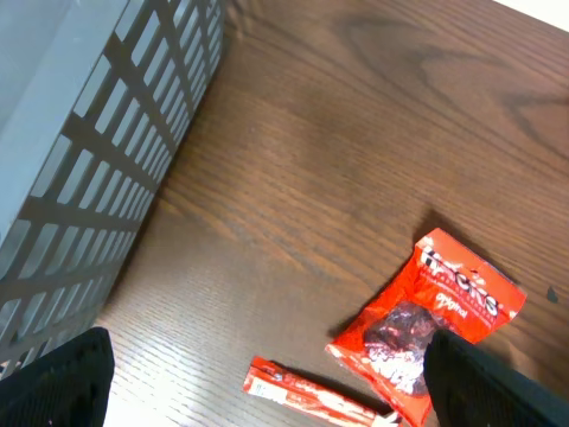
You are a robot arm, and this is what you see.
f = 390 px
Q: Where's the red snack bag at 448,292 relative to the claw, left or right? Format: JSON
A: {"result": "right"}
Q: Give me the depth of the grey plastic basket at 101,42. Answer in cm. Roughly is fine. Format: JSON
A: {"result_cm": 12}
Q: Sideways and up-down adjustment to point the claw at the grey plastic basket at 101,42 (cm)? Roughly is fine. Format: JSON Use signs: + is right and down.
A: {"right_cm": -5, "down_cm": -7}
